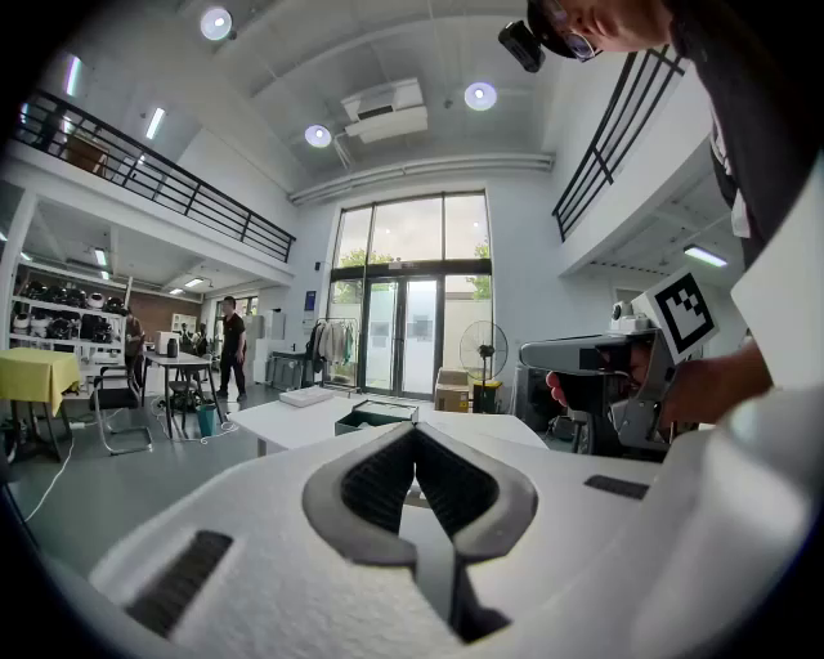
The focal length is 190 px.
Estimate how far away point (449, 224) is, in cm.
390.7
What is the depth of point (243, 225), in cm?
307.5
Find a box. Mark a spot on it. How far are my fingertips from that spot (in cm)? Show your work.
Where the fingertips would meet: at (425, 416), depth ≈ 11.0 cm
Box: at (453, 382), depth ≈ 310.5 cm
Ahead = object depth - fingertip depth = 310.5 - 11.0 = 299.5 cm
Right of the fingertips ≈ 68.6 cm
Down from the fingertips ≈ 87.8 cm
Straight-line distance = √(ahead² + right² + down²) = √(299.5² + 68.6² + 87.8²) = 319.6 cm
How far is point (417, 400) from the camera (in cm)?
365.0
